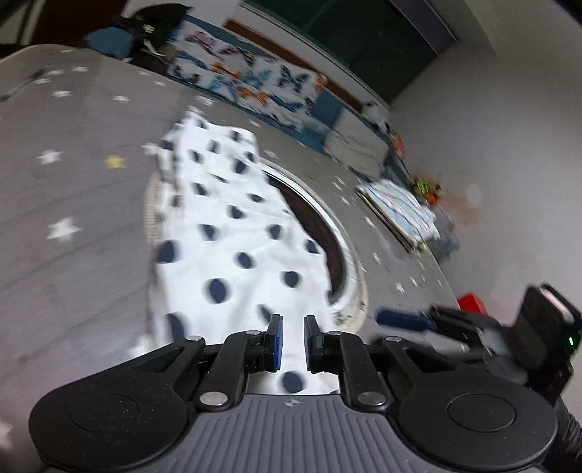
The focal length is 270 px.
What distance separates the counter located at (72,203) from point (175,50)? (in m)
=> Approximately 1.521 meters.
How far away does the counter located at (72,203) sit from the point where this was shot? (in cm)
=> It's about 18.1 centimeters away.
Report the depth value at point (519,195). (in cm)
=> That's 143.3 centimeters.
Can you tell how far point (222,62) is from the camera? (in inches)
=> Roughly 54.3 inches from the viewpoint.
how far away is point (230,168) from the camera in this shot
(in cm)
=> It's roughly 34.7 centimeters from the lens.
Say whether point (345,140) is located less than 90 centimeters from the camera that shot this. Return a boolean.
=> false
